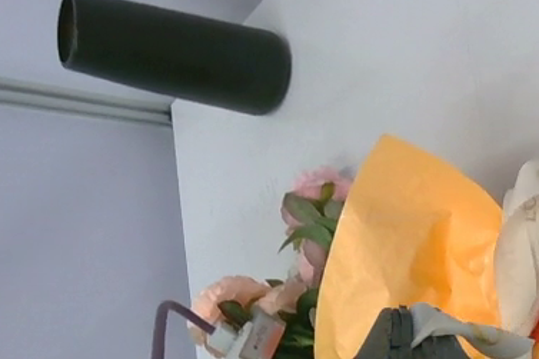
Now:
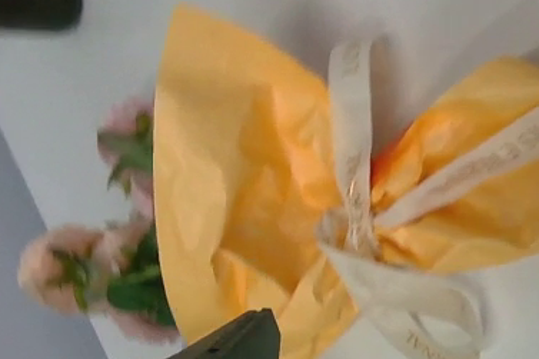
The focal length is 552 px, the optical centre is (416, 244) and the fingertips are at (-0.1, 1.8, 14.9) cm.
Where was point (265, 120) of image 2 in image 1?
[438, 244]
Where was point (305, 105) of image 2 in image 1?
[482, 236]
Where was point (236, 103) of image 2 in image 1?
[416, 226]
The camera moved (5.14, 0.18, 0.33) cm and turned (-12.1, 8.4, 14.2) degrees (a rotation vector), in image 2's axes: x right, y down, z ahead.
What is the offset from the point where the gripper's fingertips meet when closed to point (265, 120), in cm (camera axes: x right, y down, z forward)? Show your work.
Same point in image 1: (438, 244)
Lens distortion: small
With the camera's turn undone = (438, 244) rotated by (12.1, -8.4, -14.2) degrees = (341, 131)
Shift in x = 341 - 265 = 76 px
Pixels from centre = 341 - 416 = -75 px
Depth = (focal length × move right - pixels from centre × move ahead) / shift = (552 × 5.14 - (-75) × 0.33) / 76 = (2837.28 - (-24.75)) / 76 = 2862.03 / 76 = 37.7 cm
Right of the camera = (x - centre x) × depth / focal length = (265 - 416) × 37.7 / 552 = -10.3 cm
Down from the camera = (y - centre y) × depth / focal length = (120 - 244) × 37.7 / 552 = -8.5 cm
Offset = (right, down, depth) - fingertips = (-10.3, -8.5, 37.7) - (-0.1, 1.8, 14.9) = (-10.2, -10.3, 22.8) cm
Between the fingers? no
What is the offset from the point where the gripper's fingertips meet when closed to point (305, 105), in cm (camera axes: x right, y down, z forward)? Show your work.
Same point in image 1: (482, 236)
Lens distortion: small
With the camera's turn undone = (482, 236) rotated by (12.1, -8.4, -14.2) degrees = (383, 112)
Shift in x = 383 - 305 = 78 px
Pixels from centre = 383 - 416 = -33 px
Depth = (focal length × move right - pixels from centre × move ahead) / shift = (552 × 5.14 - (-33) × 0.33) / 78 = (2837.28 - (-10.89)) / 78 = 2848.17 / 78 = 36.5 cm
Right of the camera = (x - centre x) × depth / focal length = (305 - 416) × 36.5 / 552 = -7.3 cm
Down from the camera = (y - centre y) × depth / focal length = (105 - 244) × 36.5 / 552 = -9.2 cm
Offset = (right, down, depth) - fingertips = (-7.3, -9.2, 36.5) - (-0.1, 1.8, 14.9) = (-7.2, -11.0, 21.6) cm
Between the fingers? no
